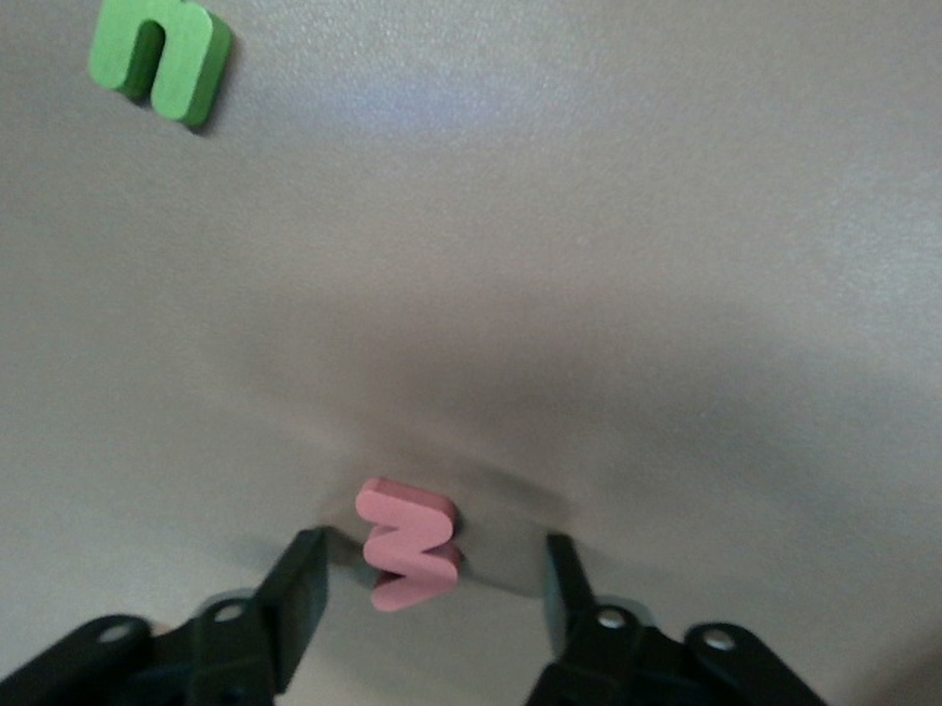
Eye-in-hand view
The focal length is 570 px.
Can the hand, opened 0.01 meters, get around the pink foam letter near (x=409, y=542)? No
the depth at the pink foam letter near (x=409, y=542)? 0.148 meters
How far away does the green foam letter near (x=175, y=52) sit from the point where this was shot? 0.120 meters
